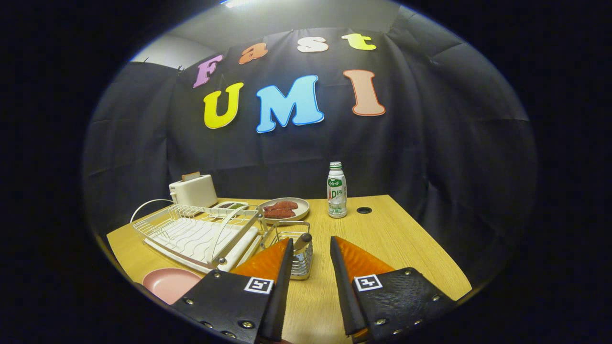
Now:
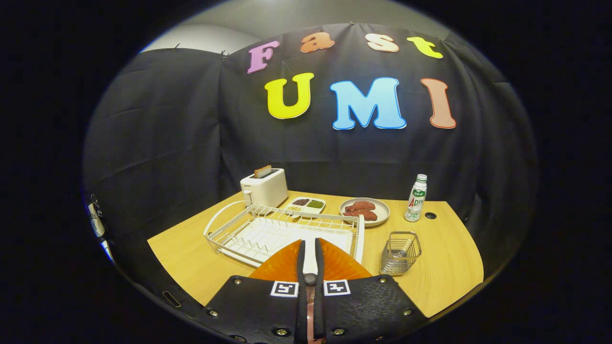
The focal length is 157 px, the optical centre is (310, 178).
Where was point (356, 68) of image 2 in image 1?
[282, 72]
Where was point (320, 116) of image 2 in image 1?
[246, 122]
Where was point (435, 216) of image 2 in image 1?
[370, 210]
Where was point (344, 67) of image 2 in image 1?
[272, 72]
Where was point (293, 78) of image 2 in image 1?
[226, 89]
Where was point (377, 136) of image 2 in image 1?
[299, 134]
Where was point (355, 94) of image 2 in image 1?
[277, 96]
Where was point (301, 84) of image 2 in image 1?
[232, 94]
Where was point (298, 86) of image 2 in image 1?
[229, 96]
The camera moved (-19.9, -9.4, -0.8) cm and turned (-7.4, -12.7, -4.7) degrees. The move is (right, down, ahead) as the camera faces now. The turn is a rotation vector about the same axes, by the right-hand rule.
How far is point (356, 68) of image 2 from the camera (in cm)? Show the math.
Match in image 1: (282, 72)
Lens distortion: too large to triangulate
Estimated depth: about 57.6 cm
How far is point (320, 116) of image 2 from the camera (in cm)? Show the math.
Match in image 1: (246, 122)
Lens distortion: too large to triangulate
Estimated depth: about 73.4 cm
